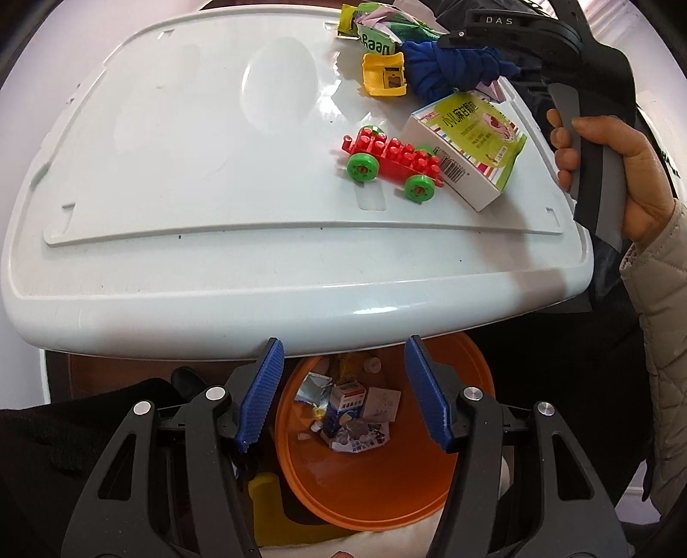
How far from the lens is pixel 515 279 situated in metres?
0.174

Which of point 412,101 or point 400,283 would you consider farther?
point 412,101

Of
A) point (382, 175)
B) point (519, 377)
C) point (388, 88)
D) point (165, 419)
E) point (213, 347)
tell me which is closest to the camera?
point (165, 419)

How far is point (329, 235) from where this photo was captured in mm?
151

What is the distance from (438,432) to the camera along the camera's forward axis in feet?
0.226

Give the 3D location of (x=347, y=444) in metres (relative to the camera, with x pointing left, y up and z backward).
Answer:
(-0.003, -0.264, -0.366)

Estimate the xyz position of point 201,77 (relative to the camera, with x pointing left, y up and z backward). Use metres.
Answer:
(0.133, 0.186, -0.161)

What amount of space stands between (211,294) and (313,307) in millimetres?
52

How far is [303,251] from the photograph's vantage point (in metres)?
0.145

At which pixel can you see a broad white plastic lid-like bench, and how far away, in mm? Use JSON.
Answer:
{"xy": [172, 180], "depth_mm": 134}

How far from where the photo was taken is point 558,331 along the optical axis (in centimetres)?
27.9

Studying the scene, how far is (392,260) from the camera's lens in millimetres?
158

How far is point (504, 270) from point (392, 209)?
4.07 inches

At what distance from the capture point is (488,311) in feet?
0.541

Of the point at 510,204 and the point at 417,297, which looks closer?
the point at 417,297

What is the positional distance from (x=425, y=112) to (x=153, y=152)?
202 mm

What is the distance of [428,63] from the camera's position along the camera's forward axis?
172mm

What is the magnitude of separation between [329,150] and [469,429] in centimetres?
17.7

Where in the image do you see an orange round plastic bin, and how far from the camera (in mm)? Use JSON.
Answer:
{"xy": [365, 481], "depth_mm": 283}
